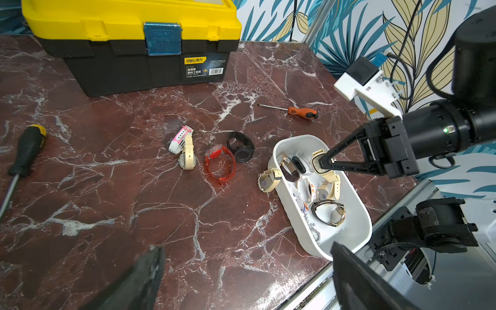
the toolbox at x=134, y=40 forward separation from the fingertips along the gripper's axis (cm): 30.5
the toolbox left/right of gripper: left
lateral correction for the red watch at x=220, y=163 (cm; count right as positive): -6.1
forward fingertip travel left to the box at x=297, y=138 (cm): 32.8
the stray watch at x=268, y=179 approach-axis distance ahead of gripper (cm): 25.1
the red watch at x=220, y=163 forward distance from tips along the gripper's axis (cm): 28.3
